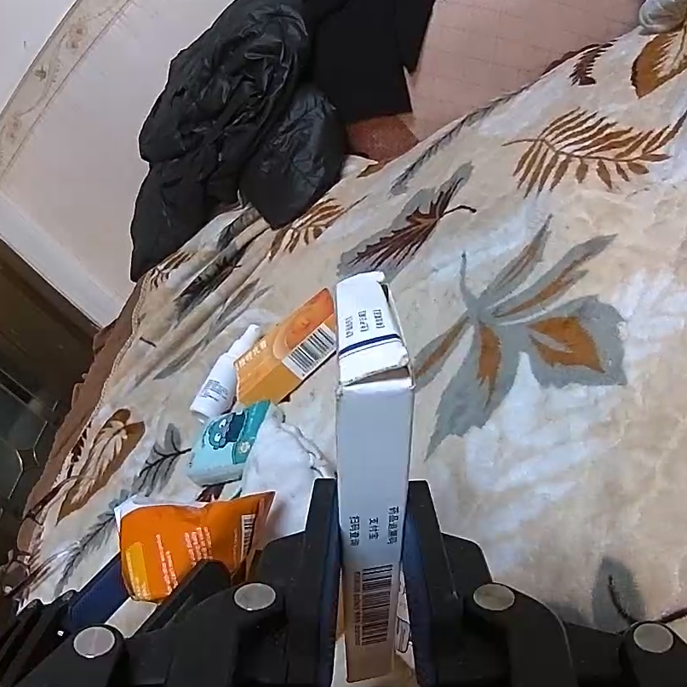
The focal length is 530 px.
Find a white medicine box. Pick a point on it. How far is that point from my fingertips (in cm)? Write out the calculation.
Where the fingertips would meet: at (368, 504), depth ≈ 12.9 cm
White medicine box: at (368, 478), depth ≈ 9.3 cm
Ahead = object depth - fingertip depth = 9.3 - 12.9 = -3.6 cm
Right of the fingertips ≈ 0.0 cm
Down from the fingertips ≈ -1.5 cm
Distance = sqrt(ahead^2 + right^2 + down^2) = sqrt((-3.6)^2 + 0.0^2 + (-1.5)^2) = 3.9 cm
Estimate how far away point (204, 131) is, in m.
0.68
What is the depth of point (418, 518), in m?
0.10
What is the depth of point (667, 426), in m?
0.18
